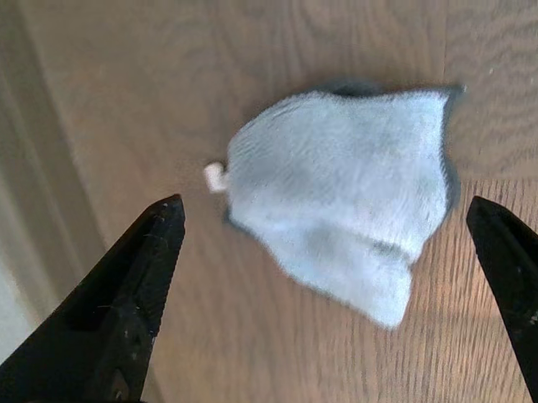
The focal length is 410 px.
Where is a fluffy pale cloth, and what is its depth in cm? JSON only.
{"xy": [341, 181], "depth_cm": 17.7}
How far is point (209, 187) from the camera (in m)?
0.27
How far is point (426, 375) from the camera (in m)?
0.31
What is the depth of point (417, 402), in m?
0.33
